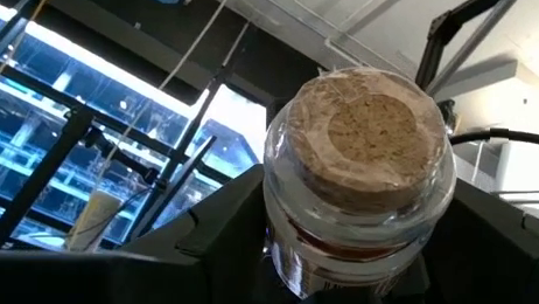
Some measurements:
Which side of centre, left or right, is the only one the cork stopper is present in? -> Right.
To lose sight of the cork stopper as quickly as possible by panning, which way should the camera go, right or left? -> Left.
